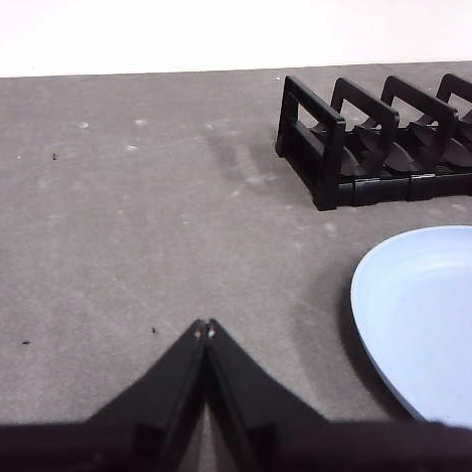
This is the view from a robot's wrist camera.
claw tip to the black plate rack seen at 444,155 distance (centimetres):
37.6
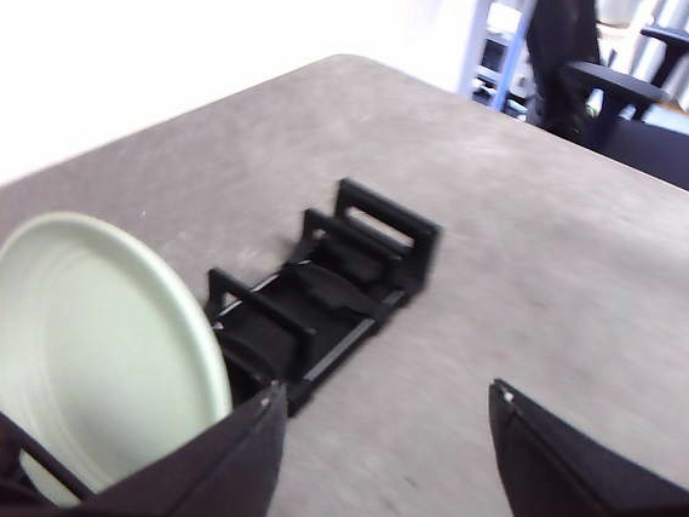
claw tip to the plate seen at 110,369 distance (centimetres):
26.4
